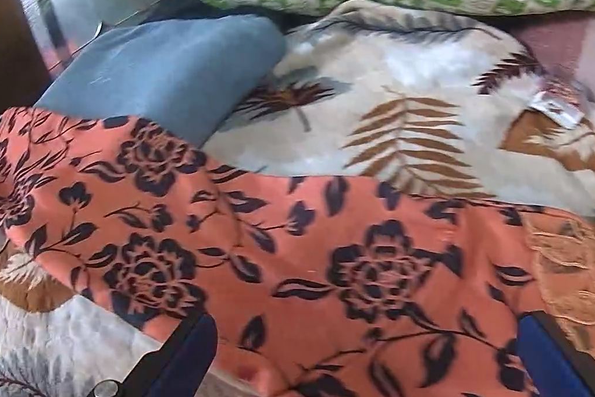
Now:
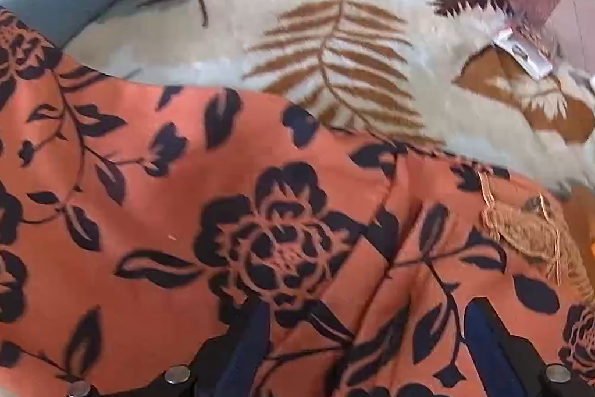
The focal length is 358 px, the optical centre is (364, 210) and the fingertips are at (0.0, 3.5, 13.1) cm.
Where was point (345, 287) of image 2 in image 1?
[430, 293]
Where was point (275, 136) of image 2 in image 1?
[374, 204]
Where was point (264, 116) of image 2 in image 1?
[365, 192]
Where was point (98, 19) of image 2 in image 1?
[222, 128]
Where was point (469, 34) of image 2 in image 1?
[508, 103]
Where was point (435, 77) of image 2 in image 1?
[484, 145]
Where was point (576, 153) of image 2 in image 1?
out of view
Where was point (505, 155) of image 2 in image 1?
[544, 195]
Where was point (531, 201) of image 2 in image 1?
[565, 226]
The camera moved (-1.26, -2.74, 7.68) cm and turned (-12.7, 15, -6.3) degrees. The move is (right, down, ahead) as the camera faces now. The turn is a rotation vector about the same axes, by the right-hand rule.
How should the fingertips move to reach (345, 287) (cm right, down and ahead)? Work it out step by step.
In image 1: (430, 293)
Lens distortion: small
Corrected for the turn = (430, 293) rotated by (12.7, -15, 6.3) degrees = (330, 213)
Disparity in y = 213 − 287 = -74 px
Pixels from centre = 213 − 210 = 3 px
Depth = (focal length × move down − pixels from centre × move ahead) / disparity = (358 × (-2.74) − 3 × 7.68) / (-74) = (-980.92 − 23.04) / (-74) = -1003.96 / (-74) = 13.6 cm
Right of the camera = (x − centre x) × depth / focal length = (345 − 364) × 13.6 / 358 = -0.7 cm
Down from the camera = (y − centre y) × depth / focal length = (287 − 210) × 13.6 / 358 = 2.9 cm
From the fingertips = (right, down, depth) − fingertips = (-0.7, 2.9, 13.6) − (0.0, 3.5, 13.1) = (-0.7, -0.6, 0.5) cm
Between the fingers? maybe
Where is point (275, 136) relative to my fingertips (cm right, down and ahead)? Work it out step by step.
In image 1: (374, 204)
Lens distortion: too large to triangulate
Depth by eye ≈ 16.0 cm
Right of the camera ≈ -4.1 cm
Down from the camera ≈ -3.4 cm
From the fingertips = (right, down, depth) − fingertips = (-4.1, -3.4, 16.0) − (0.0, 3.5, 13.1) = (-4.1, -6.9, 2.9) cm
Between the fingers? no
